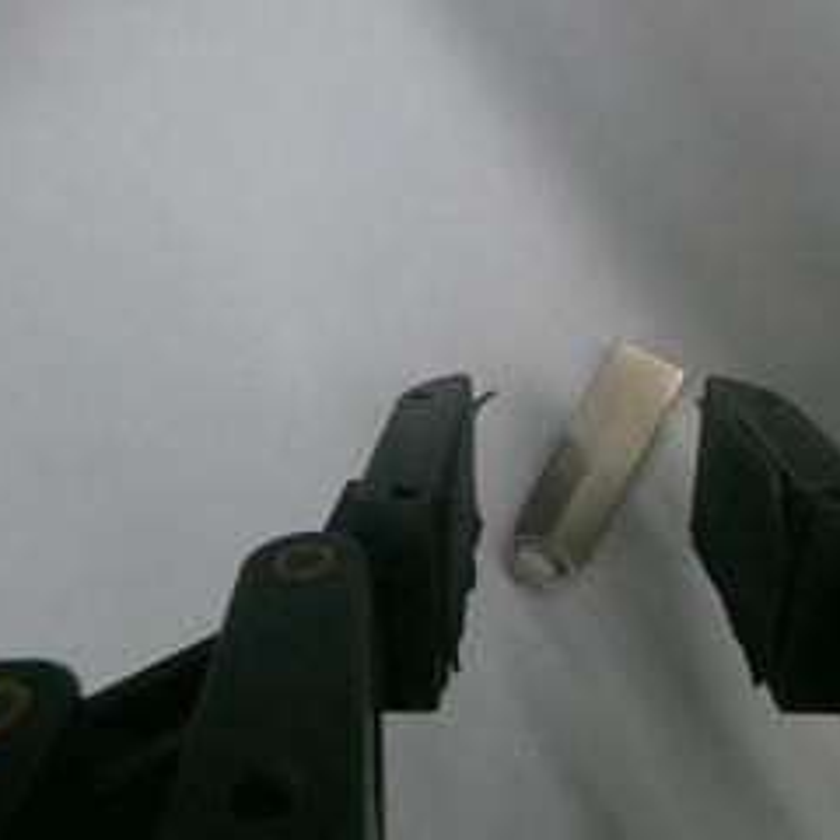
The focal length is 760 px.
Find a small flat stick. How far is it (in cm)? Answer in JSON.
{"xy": [600, 460], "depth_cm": 11.8}
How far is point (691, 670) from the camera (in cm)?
11.5
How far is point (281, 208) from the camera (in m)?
0.130
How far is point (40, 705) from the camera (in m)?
0.054
